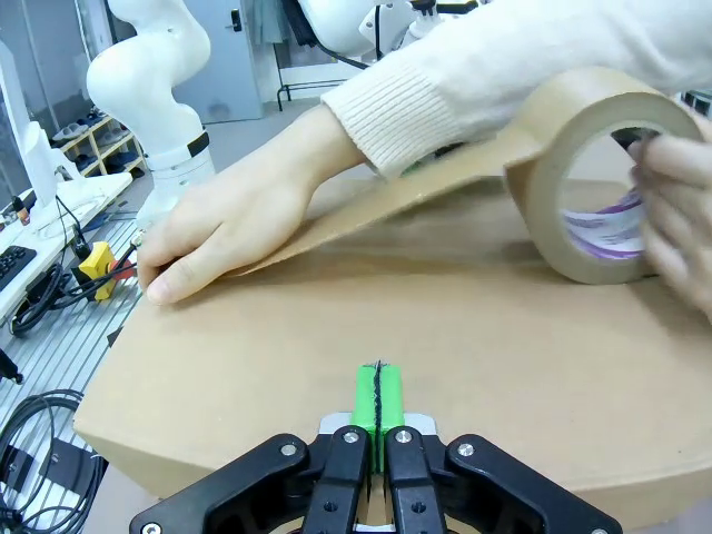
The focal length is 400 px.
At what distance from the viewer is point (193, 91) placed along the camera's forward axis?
3.39 metres

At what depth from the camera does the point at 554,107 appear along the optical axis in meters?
0.16

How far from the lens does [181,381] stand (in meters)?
0.18

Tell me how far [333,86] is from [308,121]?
4.04 metres

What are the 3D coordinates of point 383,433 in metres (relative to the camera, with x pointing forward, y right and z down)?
(0.112, 0.007, 0.046)

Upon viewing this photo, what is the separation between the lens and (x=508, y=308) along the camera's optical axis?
19.9 centimetres

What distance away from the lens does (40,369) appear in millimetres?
516

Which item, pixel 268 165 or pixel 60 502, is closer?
pixel 268 165

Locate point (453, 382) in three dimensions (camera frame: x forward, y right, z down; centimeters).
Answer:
(17.0, 4.2, 4.6)

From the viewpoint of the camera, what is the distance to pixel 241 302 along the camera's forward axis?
224mm

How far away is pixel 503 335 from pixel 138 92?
0.55 metres

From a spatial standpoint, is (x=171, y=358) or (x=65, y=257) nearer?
(x=171, y=358)

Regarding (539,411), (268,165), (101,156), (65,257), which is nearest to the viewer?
(539,411)

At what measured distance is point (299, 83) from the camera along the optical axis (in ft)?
12.47

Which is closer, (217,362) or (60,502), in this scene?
(217,362)

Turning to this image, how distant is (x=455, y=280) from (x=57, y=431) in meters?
0.55

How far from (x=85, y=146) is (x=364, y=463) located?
3337 mm

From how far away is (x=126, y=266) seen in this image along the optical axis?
0.63 meters

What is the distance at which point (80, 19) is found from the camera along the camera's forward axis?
213.9cm

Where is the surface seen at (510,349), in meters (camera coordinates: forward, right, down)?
(0.179, 0.071, 0.035)

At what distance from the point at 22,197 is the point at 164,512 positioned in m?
1.27

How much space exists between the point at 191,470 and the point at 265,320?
0.285 ft

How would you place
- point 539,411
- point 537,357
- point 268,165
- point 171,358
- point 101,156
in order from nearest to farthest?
point 539,411
point 537,357
point 171,358
point 268,165
point 101,156
